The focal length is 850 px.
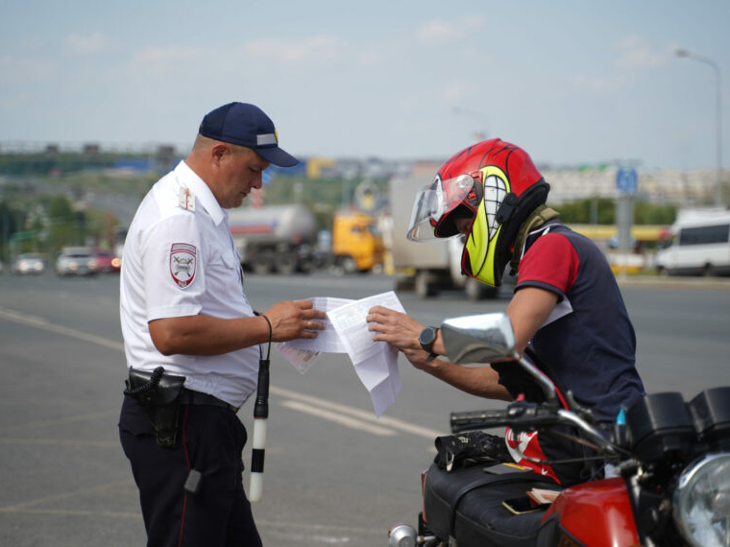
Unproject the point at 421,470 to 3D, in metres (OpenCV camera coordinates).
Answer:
(0.40, 1.39, 5.98)

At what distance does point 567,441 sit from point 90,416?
6676 millimetres

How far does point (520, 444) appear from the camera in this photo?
2568 millimetres

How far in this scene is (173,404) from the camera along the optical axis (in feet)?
8.86

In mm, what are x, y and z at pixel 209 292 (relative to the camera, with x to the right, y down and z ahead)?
(-495, 60, 2732)

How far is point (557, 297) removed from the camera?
2292 mm

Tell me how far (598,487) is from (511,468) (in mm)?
676

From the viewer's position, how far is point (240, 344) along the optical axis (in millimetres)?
2707

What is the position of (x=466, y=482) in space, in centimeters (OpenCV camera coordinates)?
(30, 62, 253)

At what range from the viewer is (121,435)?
293 cm

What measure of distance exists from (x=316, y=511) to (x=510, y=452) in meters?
2.72

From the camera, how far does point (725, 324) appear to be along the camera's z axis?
15.8 meters

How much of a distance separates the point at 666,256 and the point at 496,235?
3900 centimetres

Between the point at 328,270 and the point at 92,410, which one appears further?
the point at 328,270

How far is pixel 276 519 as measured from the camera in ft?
16.6

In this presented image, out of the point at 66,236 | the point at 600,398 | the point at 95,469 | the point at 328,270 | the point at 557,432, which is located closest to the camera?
the point at 557,432

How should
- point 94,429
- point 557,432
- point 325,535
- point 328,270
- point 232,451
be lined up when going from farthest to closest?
point 328,270 → point 94,429 → point 325,535 → point 232,451 → point 557,432

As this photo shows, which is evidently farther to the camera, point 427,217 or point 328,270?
point 328,270

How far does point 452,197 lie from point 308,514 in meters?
3.08

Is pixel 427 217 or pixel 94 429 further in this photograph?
pixel 94 429

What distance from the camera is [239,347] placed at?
2.71 meters

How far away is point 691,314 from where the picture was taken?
18251 mm

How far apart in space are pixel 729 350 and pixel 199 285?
10997mm
